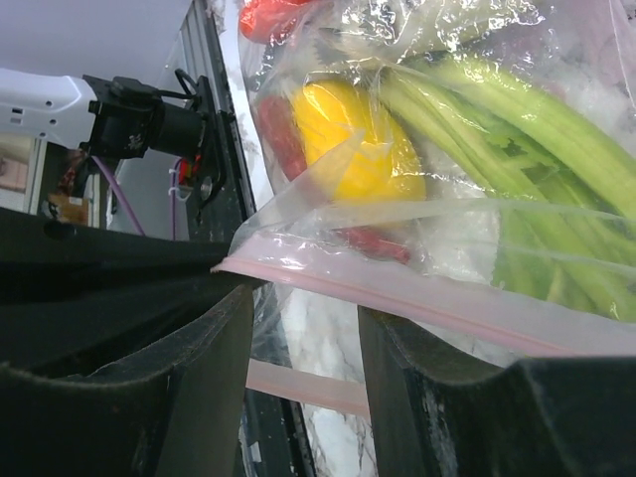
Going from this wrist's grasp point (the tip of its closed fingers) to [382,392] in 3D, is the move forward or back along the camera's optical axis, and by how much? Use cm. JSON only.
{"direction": "back", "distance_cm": 6.1}

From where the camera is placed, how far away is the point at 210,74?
0.550 metres

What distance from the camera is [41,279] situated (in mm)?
125

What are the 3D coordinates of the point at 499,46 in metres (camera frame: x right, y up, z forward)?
(0.088, 0.096, 0.190)

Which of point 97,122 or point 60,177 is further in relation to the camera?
point 60,177

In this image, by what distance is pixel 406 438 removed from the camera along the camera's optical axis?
0.220 feet

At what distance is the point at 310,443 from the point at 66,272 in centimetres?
23.1

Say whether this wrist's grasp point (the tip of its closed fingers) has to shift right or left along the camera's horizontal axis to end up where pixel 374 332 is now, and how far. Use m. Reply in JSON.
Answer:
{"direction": "right", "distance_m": 0.020}

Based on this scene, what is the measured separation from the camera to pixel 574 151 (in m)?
0.160

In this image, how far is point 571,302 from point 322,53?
18.5cm

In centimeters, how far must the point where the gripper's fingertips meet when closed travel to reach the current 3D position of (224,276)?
3.5

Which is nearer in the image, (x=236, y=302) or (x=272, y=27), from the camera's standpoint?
(x=236, y=302)

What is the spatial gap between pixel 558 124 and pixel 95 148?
44.5 cm

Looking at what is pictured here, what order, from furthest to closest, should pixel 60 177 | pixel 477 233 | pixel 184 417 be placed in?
pixel 60 177, pixel 477 233, pixel 184 417

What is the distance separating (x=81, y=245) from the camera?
0.135m

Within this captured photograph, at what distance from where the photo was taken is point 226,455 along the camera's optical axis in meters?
0.101

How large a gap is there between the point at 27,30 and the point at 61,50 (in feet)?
0.160

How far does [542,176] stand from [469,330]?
0.094 metres

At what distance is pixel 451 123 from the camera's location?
0.193 metres

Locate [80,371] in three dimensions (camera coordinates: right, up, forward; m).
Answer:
(-0.078, -0.043, 0.126)

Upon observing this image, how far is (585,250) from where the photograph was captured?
6.34 inches

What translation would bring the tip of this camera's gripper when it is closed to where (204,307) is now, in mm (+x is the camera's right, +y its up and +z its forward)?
(-40, -7, 5)

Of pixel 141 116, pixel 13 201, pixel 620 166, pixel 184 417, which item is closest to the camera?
pixel 184 417

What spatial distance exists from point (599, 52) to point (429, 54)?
0.076m

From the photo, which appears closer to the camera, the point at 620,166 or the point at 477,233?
the point at 620,166

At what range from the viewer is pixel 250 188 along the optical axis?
428 mm

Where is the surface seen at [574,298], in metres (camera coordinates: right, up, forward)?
(0.107, -0.024, 0.163)
